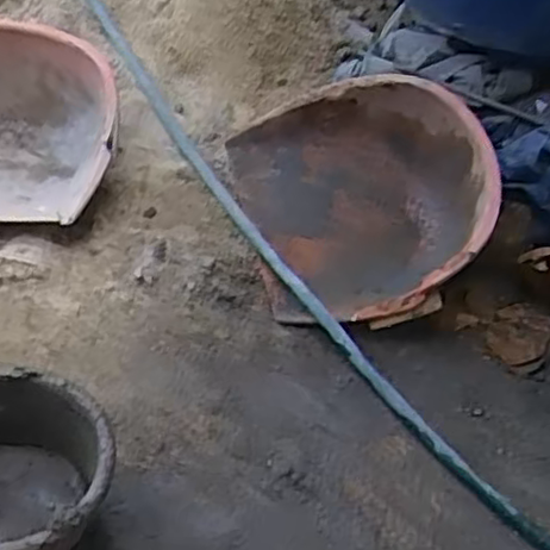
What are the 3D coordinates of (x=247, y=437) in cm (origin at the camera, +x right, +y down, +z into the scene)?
(-3.9, 22.9, 112.9)

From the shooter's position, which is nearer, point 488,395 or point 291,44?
point 488,395

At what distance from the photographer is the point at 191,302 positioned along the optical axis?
1.269 m

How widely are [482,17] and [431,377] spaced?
660 mm

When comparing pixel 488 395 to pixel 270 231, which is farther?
pixel 270 231

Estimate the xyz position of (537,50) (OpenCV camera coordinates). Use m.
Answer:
(0.451, -0.386, 1.400)

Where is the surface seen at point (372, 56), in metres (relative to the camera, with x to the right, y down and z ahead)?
(0.183, -0.411, 1.531)

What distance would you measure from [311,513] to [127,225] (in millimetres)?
586

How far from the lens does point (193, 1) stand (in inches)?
62.47

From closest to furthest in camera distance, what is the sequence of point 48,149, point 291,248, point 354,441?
point 354,441
point 291,248
point 48,149

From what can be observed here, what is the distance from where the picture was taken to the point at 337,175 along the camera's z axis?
4.780ft

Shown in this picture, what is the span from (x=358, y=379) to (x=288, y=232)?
291mm

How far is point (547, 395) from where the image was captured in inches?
48.46

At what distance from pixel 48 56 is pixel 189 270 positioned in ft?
1.683

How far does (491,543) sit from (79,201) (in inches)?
34.44

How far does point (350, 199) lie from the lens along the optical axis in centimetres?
141.9

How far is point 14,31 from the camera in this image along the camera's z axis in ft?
4.884

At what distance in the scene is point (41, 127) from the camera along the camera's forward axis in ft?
5.029

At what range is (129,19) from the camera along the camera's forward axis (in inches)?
66.79

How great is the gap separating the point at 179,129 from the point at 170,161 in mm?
81

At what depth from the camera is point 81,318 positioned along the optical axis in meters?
1.263

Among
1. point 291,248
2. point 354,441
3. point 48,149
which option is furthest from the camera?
point 48,149

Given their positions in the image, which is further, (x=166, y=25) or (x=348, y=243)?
(x=166, y=25)
